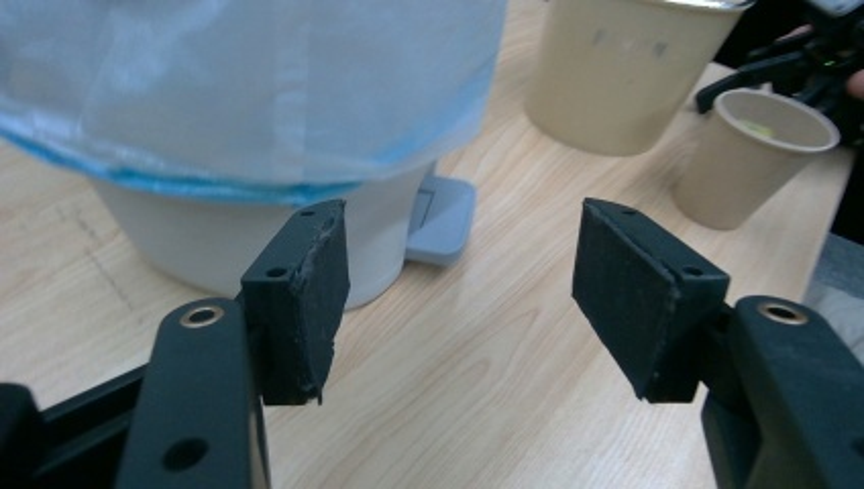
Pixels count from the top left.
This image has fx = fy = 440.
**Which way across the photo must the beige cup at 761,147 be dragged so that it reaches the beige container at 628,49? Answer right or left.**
Left

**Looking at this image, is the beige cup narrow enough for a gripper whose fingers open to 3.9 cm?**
No

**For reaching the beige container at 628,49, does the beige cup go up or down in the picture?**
Up

